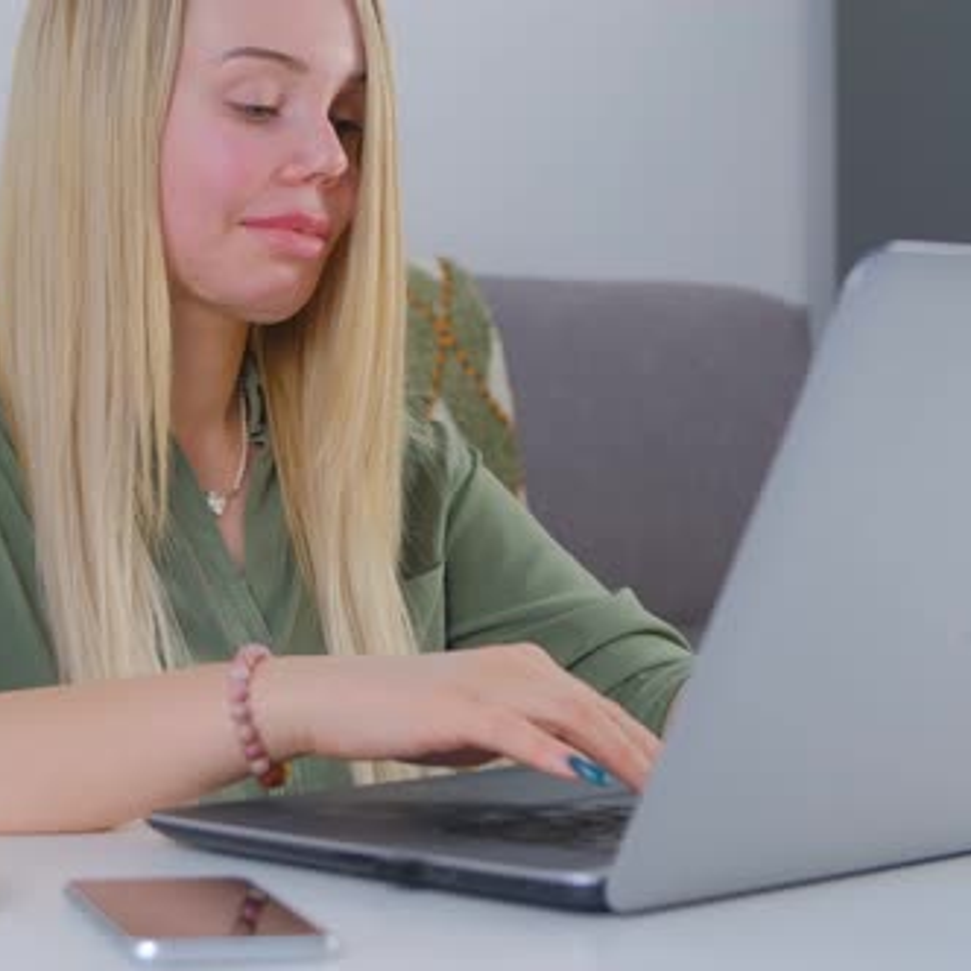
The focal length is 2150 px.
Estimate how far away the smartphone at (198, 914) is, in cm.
65.0
